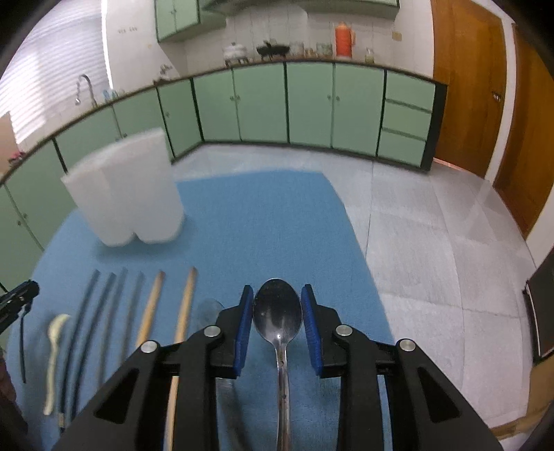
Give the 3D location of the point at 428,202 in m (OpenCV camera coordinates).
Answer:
(0.996, -0.222, 1.128)

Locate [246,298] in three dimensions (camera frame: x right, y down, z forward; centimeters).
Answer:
(-1.6, 3.2, 10.7)

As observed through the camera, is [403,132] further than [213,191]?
Yes

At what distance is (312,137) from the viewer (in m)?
1.594

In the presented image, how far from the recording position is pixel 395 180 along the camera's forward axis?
1306 millimetres

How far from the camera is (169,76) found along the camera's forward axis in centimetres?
164.4

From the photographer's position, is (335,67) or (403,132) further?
(403,132)

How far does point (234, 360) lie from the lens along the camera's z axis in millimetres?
64

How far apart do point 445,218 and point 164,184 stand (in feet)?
4.661

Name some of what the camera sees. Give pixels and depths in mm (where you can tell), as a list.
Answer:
- wooden door (467, 87)
- metal spoon (278, 316): 114 mm
- white two-lobed utensil holder (128, 194): 191 mm
- grey tiled floor (433, 243): 883 mm
- cream spoon (54, 347)
- mat (263, 222): 266 mm

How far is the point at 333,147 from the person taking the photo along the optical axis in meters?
1.584

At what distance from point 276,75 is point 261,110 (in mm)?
348

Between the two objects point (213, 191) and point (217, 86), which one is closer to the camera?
point (213, 191)

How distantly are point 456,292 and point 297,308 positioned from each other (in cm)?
98.5

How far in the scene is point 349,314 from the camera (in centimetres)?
17.2

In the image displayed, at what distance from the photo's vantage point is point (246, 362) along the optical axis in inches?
5.80

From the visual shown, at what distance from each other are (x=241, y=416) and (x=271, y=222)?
215mm

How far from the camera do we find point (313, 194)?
0.306 meters
